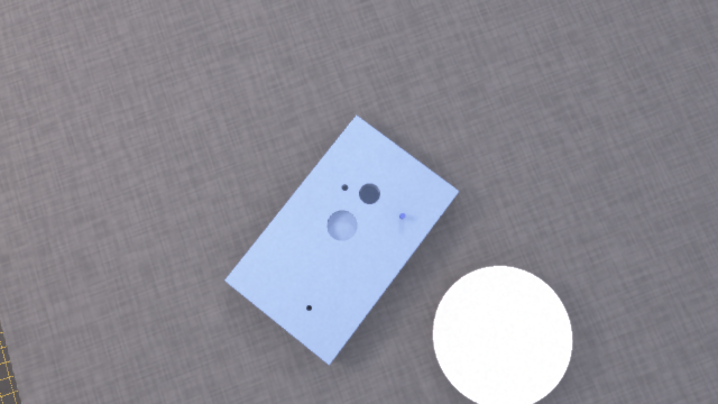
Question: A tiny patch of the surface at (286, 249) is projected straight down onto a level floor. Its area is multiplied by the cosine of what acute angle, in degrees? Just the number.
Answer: 0

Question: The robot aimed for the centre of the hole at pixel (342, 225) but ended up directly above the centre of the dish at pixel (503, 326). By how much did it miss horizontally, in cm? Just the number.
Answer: 14

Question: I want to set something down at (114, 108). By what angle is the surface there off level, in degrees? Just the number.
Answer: 0

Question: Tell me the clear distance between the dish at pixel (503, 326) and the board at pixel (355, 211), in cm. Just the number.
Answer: 4

